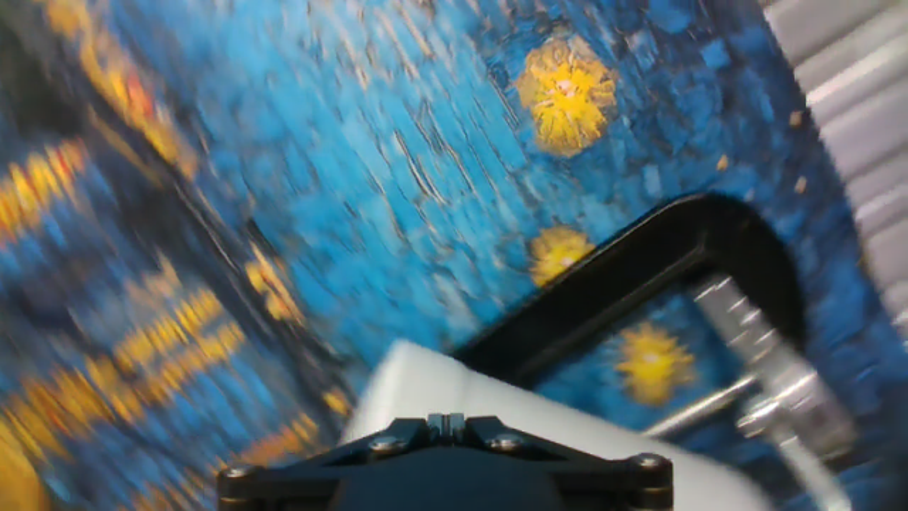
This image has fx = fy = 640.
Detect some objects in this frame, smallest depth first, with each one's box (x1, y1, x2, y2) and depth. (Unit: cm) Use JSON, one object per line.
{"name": "yellow object", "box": [515, 37, 616, 158], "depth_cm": 37.0}
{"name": "yellow object", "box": [531, 226, 594, 287], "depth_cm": 40.1}
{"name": "black metal C-clamp", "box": [454, 193, 857, 511], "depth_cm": 40.4}
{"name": "yellow object", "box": [616, 324, 694, 406], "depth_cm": 42.7}

